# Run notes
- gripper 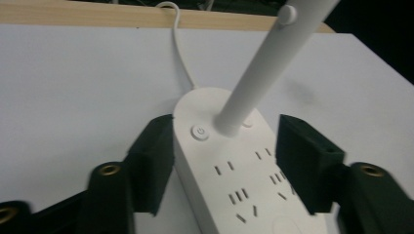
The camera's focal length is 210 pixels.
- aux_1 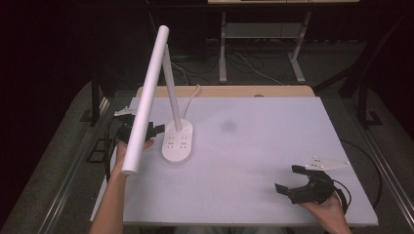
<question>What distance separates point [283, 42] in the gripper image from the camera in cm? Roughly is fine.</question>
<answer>roughly 12 cm</answer>
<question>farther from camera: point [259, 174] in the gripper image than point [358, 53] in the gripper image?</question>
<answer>no</answer>
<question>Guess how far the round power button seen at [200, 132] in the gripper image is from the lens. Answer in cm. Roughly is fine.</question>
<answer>roughly 18 cm</answer>
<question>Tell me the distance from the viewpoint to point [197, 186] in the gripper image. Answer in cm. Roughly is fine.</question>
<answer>roughly 16 cm</answer>
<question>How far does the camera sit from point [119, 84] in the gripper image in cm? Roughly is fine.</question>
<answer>roughly 23 cm</answer>
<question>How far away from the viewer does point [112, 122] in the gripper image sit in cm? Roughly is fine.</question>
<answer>roughly 20 cm</answer>
